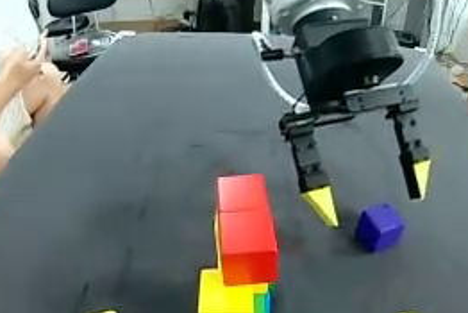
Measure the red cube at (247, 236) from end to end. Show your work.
Real size ≈ 4.1 cm
Edges: (245, 209), (251, 282)
Apparent size = √((251 - 245)² + (282 - 209)²) = 73 px
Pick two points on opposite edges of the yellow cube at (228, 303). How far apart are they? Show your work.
Real size ≈ 3.1 cm
Edges: (198, 301), (253, 305)
Apparent size = √((253 - 198)² + (305 - 301)²) = 55 px
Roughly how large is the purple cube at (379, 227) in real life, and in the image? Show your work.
Real size ≈ 4.6 cm
Edges: (356, 239), (399, 217)
Apparent size = √((399 - 356)² + (239 - 217)²) = 48 px
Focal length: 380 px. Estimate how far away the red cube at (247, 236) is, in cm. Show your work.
Distance from the camera = focal length × real size / apparent size = 380 × 4.1 / 73 = 21.3 cm
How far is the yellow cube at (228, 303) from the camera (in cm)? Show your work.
Distance from the camera = focal length × real size / apparent size = 380 × 3.1 / 55 = 21.4 cm
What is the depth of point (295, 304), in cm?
30.0
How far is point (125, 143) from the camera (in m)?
0.46
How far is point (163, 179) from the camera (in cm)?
41.2
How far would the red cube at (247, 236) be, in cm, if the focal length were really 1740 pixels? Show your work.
Distance from the camera = focal length × real size / apparent size = 1740 × 4.1 / 73 = 97.7 cm
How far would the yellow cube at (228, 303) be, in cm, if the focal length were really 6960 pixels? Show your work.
Distance from the camera = focal length × real size / apparent size = 6960 × 3.1 / 55 = 392.3 cm
